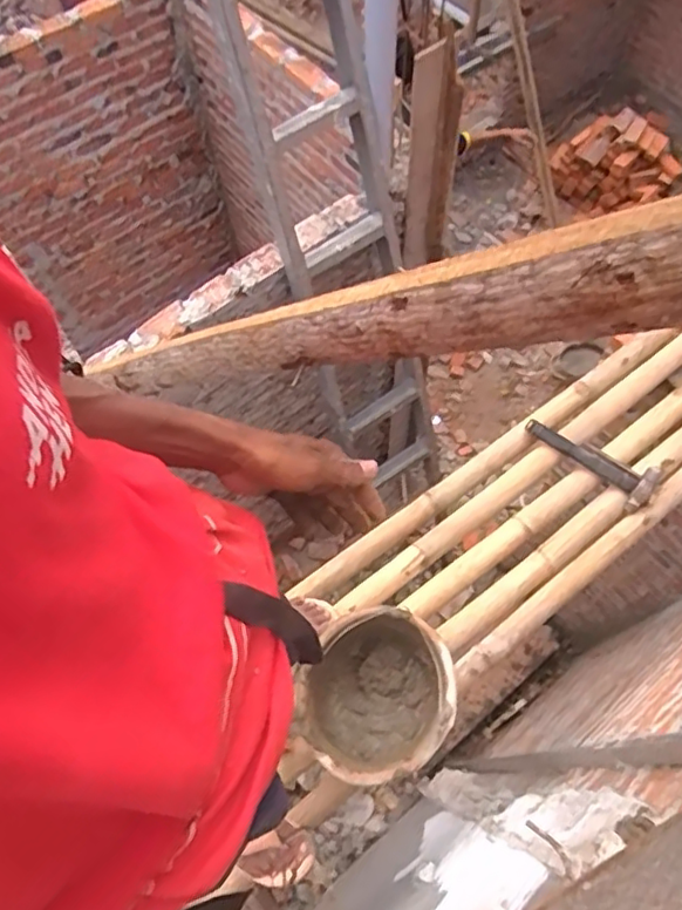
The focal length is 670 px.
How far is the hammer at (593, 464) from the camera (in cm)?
155.4
